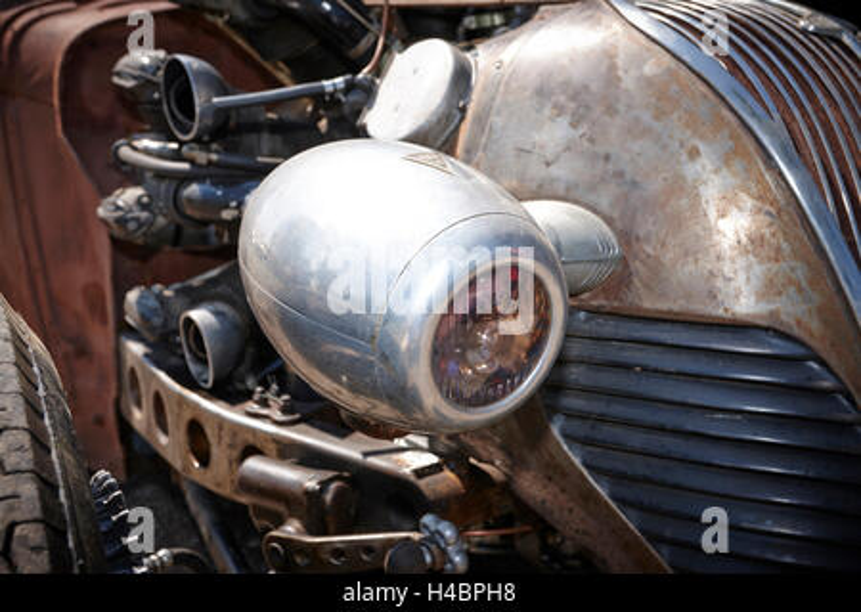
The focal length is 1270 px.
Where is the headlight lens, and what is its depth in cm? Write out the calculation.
Pixel: (490, 341)
Edges: (448, 398), (536, 278)
Apparent size = sqrt((536 - 448)**2 + (398 - 278)**2) = 149 px
True size ~ 12.7 cm
Distance = focal length * true size / apparent size = 1270 * 12.7 / 149 = 108.2 cm
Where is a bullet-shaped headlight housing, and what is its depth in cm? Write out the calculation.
Pixel: (404, 285)
Edges: (251, 197), (546, 370)
Apparent size = sqrt((546 - 251)**2 + (370 - 197)**2) = 342 px
True size ~ 28.6 cm
Distance = focal length * true size / apparent size = 1270 * 28.6 / 342 = 106.2 cm
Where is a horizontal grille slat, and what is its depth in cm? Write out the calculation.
Pixel: (701, 364)
Edges: (563, 347), (838, 381)
Apparent size = sqrt((838 - 563)**2 + (381 - 347)**2) = 277 px
True size ~ 25.9 cm
Distance = focal length * true size / apparent size = 1270 * 25.9 / 277 = 118.7 cm
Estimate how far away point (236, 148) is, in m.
1.668
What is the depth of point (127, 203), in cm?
172.3
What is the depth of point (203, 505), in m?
1.724
